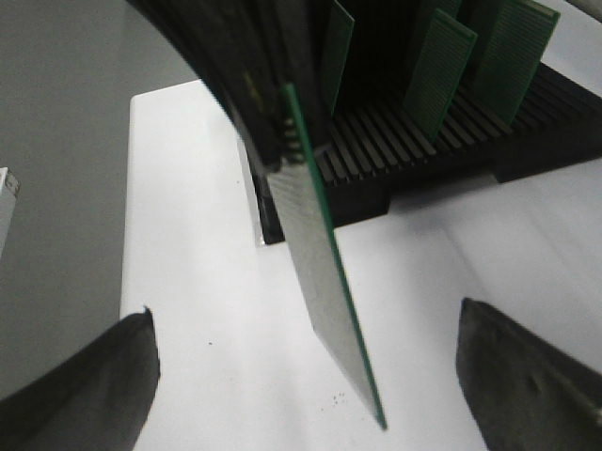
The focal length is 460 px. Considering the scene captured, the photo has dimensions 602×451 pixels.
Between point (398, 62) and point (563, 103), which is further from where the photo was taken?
point (398, 62)

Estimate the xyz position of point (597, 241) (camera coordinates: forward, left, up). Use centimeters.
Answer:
(30.2, -19.3, -1.8)

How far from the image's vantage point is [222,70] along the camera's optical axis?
10.4 cm

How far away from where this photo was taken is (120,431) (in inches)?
3.76

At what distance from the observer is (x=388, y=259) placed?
314 millimetres

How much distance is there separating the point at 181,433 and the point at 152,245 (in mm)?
143

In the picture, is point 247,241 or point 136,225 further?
point 136,225

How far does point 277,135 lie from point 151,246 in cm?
26.2

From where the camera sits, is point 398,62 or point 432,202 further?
point 398,62

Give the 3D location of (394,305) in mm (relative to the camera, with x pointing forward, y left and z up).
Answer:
(290, -60, -57)

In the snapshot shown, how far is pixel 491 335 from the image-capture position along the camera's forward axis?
9.7 cm

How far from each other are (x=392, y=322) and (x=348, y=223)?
0.08 m

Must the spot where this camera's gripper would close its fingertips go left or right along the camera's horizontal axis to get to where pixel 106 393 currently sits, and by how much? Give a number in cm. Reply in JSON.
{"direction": "left", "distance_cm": 4.0}

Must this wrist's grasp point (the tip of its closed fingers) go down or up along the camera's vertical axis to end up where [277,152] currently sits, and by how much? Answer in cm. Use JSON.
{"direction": "up", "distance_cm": 4.7}

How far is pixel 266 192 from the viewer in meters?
0.33

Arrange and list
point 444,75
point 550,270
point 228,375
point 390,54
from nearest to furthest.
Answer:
point 228,375 → point 550,270 → point 444,75 → point 390,54

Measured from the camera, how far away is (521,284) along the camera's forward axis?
0.29m

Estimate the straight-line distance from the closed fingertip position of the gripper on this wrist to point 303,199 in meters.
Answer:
0.04

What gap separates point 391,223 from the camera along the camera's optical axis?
33.5cm

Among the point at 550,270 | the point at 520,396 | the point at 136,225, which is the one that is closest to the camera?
the point at 520,396

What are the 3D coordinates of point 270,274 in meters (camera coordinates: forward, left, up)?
(0.317, 0.019, -0.041)

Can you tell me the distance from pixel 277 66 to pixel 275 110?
1.0 centimetres

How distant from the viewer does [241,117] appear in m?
0.11

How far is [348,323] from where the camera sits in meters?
0.12

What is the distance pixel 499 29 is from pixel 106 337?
0.35 meters

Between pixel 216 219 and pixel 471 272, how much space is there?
0.19 m

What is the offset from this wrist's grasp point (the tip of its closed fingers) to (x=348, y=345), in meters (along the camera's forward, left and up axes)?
(0.009, -0.011, -0.003)
